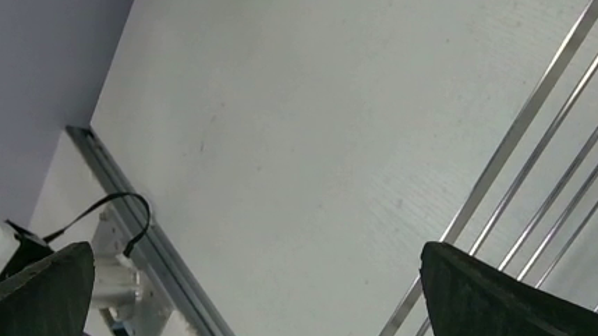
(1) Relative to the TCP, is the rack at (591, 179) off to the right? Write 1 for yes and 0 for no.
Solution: 1
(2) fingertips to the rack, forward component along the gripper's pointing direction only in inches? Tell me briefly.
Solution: 4.8 inches forward.
